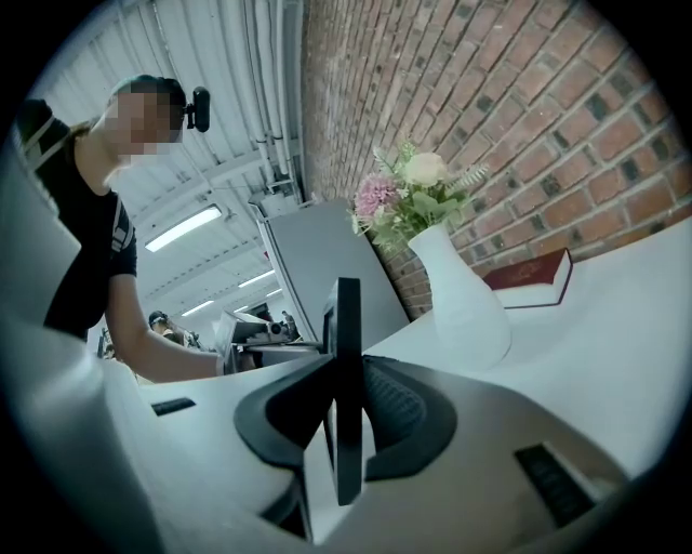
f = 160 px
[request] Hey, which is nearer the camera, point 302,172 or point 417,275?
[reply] point 417,275
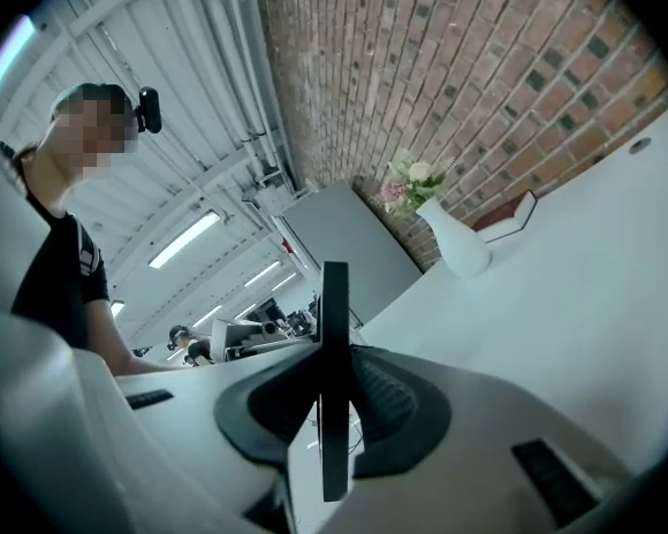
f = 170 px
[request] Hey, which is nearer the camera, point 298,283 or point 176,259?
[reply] point 176,259
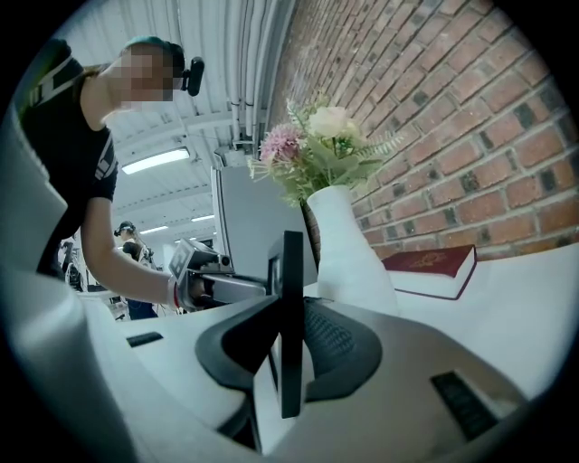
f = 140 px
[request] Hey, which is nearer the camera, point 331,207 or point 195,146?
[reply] point 331,207
